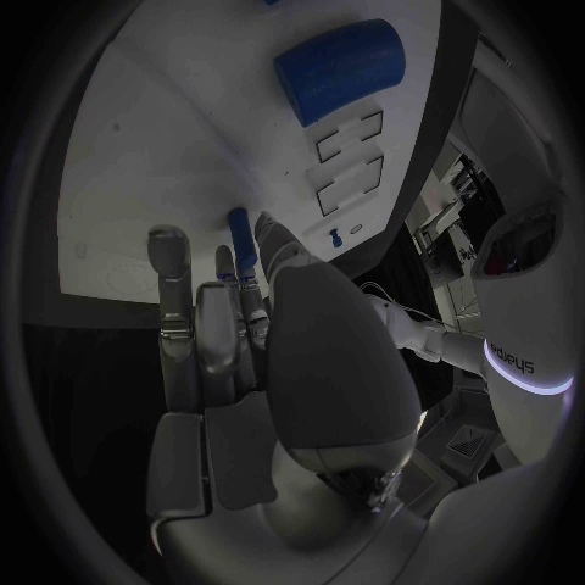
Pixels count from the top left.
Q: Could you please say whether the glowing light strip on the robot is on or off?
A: It is on
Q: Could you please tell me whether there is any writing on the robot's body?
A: Yes, there is dark lettering on the white robot body at the right.
Q: Say which is nearer to the lens: point 402,233 or the small blue peg at 241,235.
A: small blue peg at 241,235
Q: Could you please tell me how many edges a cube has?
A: A cube has twelve edges.
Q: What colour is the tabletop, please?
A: White or light grey
